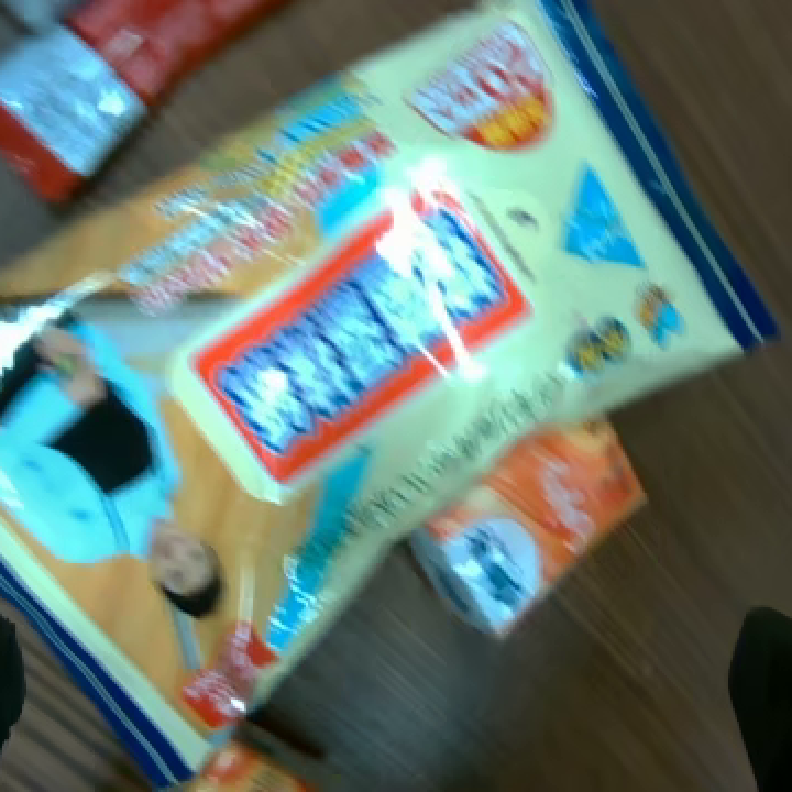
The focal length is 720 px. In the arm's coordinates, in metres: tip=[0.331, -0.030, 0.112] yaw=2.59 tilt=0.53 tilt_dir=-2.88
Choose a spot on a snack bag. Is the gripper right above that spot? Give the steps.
Snack bag: at (183, 416)
Going straight down, the gripper lands at: (229, 499)
Error right in the image ≈ -0.011 m
Error up in the image ≈ 0.021 m
Image right, in the arm's axes = (cos(yaw), sin(yaw)) = (cos(2.59), sin(2.59)) = (-0.852, 0.524)
Image up, in the arm's axes = (-sin(yaw), cos(yaw)) = (-0.524, -0.852)
Move = error right * image right + error up * image up = -0.011 * (-0.852, 0.524) + 0.021 * (-0.524, -0.852) = (-0.002, -0.024) m
Goal = tip + move = (0.331, -0.030) + (-0.002, -0.024) = (0.329, -0.054) m
Distance to move = sqrt((-0.002)^2 + (-0.024)^2) = 0.024 m
Lined up (within 0.02 m)? 0.024 >= 0.02, so no
